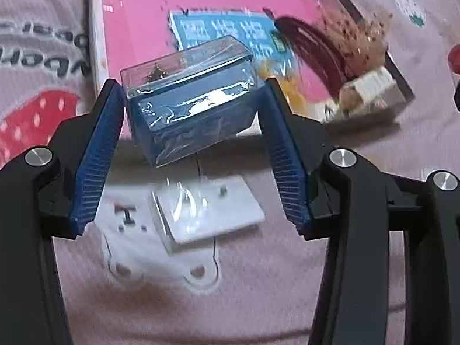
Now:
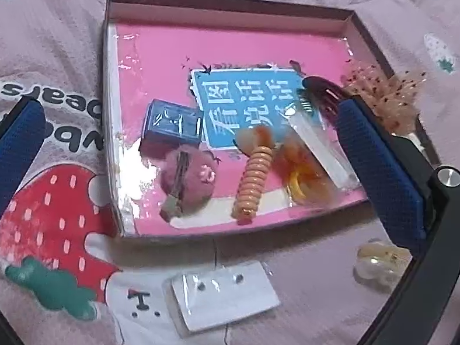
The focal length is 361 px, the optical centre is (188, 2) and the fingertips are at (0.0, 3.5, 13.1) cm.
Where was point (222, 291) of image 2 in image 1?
[207, 205]
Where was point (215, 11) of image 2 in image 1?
out of view
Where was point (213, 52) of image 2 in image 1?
out of view
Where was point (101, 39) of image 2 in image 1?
out of view
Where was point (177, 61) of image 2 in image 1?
[156, 4]
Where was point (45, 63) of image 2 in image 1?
[35, 3]
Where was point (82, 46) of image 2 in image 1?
out of view
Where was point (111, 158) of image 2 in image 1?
[97, 83]
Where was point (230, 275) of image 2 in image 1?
[214, 189]
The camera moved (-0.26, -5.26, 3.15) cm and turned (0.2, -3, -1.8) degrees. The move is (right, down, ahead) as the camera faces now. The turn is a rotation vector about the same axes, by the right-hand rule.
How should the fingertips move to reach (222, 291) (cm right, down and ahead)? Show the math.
Match in image 1: (207, 205)
Lens distortion: too large to triangulate
Depth by eye ≈ 17.3 cm
Right of the camera ≈ 2.1 cm
Down from the camera ≈ 18.3 cm
Offset = (right, down, depth) − fingertips = (2.1, 18.3, 17.3) − (0.0, 3.5, 13.1) = (2.1, 14.8, 4.2) cm
Is that point where the fingertips would close? no
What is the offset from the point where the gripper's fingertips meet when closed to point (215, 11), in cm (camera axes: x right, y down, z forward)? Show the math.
Match in image 1: out of view, so can't triangulate
Depth by eye ≈ 37.7 cm
Right of the camera = (x − centre x) × depth / focal length = (215 − 188) × 37.7 / 361 = 2.8 cm
Down from the camera = (y − centre y) × depth / focal length = (11 − 2) × 37.7 / 361 = 0.9 cm
Offset = (right, down, depth) − fingertips = (2.8, 0.9, 37.7) − (0.0, 3.5, 13.1) = (2.8, -2.6, 24.6) cm
Is that point where the fingertips would close? no
